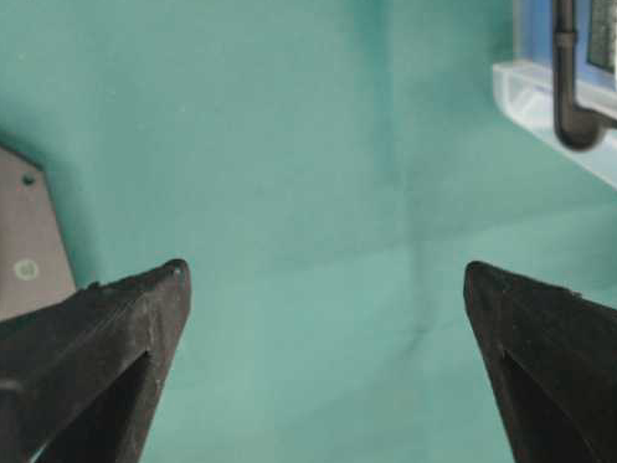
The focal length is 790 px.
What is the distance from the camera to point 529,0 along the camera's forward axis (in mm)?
403

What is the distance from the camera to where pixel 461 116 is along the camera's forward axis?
429 millimetres

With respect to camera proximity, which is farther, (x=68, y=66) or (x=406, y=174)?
(x=406, y=174)

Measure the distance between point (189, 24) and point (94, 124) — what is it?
6.8cm

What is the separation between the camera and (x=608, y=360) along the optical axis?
3.95 inches

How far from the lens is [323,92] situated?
40.9cm

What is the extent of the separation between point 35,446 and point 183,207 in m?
0.321

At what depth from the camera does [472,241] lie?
459mm

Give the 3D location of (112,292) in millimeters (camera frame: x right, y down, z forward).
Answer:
(-34, 11, 137)

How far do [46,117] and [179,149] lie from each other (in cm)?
6.6

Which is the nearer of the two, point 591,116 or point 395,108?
point 591,116

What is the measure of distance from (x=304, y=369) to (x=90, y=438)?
34.0cm

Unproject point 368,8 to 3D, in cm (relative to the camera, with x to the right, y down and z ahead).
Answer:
(3.0, -11.2, 39.8)

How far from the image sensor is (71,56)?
0.378 meters

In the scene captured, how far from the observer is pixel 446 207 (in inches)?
17.63

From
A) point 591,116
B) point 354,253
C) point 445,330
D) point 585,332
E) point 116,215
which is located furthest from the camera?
point 445,330

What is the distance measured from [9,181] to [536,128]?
0.261m

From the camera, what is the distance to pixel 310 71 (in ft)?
1.325

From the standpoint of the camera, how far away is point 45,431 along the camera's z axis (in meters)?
0.101

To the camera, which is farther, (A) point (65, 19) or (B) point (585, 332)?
(A) point (65, 19)

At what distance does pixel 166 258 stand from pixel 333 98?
123 mm

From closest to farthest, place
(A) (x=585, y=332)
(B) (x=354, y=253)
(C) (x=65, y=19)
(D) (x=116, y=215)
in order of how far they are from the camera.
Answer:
1. (A) (x=585, y=332)
2. (C) (x=65, y=19)
3. (D) (x=116, y=215)
4. (B) (x=354, y=253)

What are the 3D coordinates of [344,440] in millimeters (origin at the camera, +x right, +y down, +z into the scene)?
(23, 131, 493)
